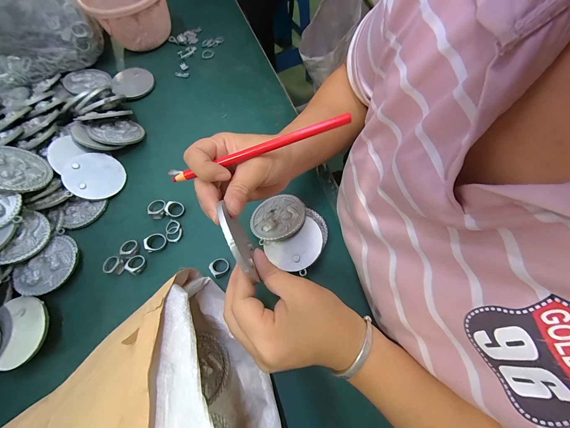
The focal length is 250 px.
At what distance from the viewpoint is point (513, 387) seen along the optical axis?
0.453 feet

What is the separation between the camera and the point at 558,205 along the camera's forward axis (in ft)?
0.348

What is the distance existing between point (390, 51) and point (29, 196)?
0.450 meters

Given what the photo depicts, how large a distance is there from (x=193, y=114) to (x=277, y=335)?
40.4 cm

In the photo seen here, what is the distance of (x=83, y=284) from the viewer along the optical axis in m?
0.325

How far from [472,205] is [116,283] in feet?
1.264

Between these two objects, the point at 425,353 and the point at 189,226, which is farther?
the point at 189,226

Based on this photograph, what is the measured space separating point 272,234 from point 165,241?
149 millimetres

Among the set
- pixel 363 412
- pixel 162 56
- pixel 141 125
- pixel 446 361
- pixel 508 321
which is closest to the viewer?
pixel 508 321

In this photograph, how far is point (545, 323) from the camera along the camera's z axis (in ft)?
0.397

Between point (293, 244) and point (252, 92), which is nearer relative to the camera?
point (293, 244)

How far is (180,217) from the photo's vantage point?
1.173ft

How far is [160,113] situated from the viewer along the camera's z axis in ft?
1.461

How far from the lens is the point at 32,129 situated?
359 millimetres

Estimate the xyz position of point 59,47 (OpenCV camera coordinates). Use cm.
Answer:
(-37.4, -27.6, 41.8)

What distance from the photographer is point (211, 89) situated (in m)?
0.461

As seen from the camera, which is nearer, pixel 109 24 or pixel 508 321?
pixel 508 321

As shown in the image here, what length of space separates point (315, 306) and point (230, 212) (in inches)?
3.97

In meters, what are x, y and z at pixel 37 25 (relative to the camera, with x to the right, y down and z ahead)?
(-0.402, -0.306, 0.410)

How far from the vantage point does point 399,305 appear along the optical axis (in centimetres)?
20.4

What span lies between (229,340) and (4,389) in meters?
0.243

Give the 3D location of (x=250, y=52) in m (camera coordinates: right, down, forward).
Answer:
(-0.067, -0.316, 0.493)

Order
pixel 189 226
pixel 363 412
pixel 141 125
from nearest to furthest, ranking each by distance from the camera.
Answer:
pixel 363 412, pixel 189 226, pixel 141 125
